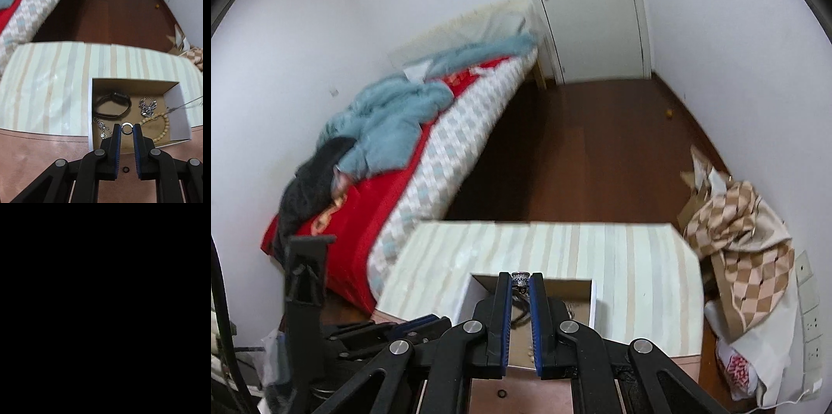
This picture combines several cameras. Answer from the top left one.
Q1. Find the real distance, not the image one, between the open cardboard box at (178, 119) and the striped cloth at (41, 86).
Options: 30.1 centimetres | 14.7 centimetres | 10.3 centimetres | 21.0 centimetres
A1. 30.1 centimetres

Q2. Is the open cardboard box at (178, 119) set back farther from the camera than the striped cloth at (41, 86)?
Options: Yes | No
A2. No

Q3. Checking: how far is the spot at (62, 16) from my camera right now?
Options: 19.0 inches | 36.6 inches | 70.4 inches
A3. 36.6 inches

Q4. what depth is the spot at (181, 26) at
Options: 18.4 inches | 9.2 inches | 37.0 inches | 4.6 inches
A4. 37.0 inches

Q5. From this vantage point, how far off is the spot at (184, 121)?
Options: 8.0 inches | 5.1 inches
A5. 8.0 inches

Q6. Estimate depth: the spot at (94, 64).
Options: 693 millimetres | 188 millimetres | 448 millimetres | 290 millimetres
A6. 290 millimetres

